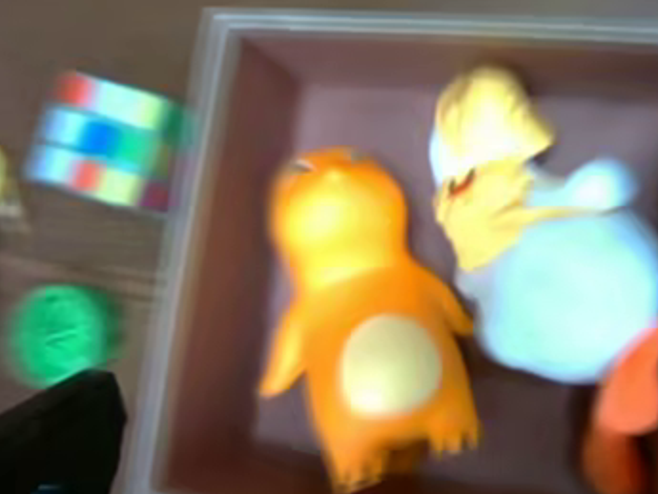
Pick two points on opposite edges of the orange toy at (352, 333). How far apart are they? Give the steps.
Physical span ≈ 11.5 cm
Edge pixels: (275, 188), (411, 442)
Apparent span = sqrt((411 - 275)^2 + (442 - 188)^2) = 288 px
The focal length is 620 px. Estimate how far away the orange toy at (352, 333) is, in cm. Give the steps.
Depth = focal length * physical span / apparent span = 620 * 11.5 / 288 = 24.8 cm
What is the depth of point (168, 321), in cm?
23.3
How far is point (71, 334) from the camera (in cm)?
32.0
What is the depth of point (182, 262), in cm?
23.6
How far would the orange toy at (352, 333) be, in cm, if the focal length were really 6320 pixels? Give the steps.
Depth = focal length * physical span / apparent span = 6320 * 11.5 / 288 = 252.4 cm
